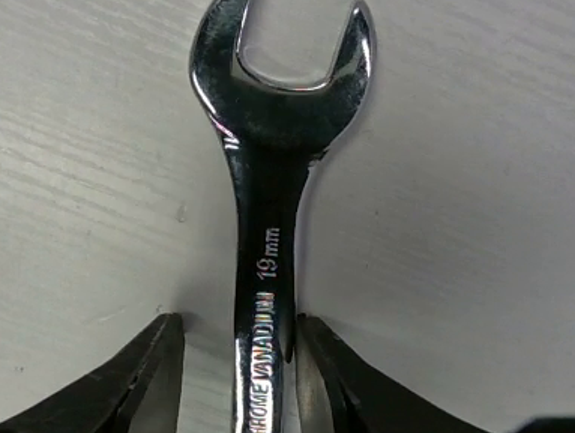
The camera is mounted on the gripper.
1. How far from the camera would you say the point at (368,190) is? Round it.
about 13 centimeters
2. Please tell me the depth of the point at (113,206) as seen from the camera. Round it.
about 14 centimeters
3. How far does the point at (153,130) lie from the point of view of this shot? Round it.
about 13 centimeters
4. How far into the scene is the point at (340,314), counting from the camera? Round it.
about 15 centimeters
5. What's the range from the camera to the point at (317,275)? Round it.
about 14 centimeters
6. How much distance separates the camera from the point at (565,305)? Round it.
about 14 centimeters
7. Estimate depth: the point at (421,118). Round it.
about 13 centimeters
